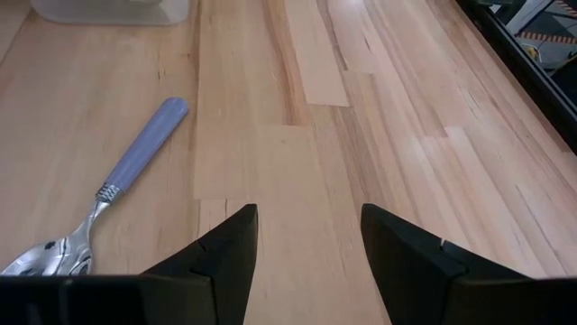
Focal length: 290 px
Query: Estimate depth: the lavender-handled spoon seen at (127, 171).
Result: 182 millimetres
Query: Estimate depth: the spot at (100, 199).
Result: 170 millimetres
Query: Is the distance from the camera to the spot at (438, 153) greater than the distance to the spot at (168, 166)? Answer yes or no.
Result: Yes
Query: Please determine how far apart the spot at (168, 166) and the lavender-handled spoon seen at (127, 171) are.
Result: 25 millimetres
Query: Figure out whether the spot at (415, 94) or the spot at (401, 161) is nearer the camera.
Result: The spot at (401, 161)
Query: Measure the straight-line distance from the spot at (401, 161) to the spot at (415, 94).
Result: 95 millimetres
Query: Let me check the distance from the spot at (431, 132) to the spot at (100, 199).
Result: 273 millimetres
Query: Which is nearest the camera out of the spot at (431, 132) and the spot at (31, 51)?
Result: The spot at (31, 51)
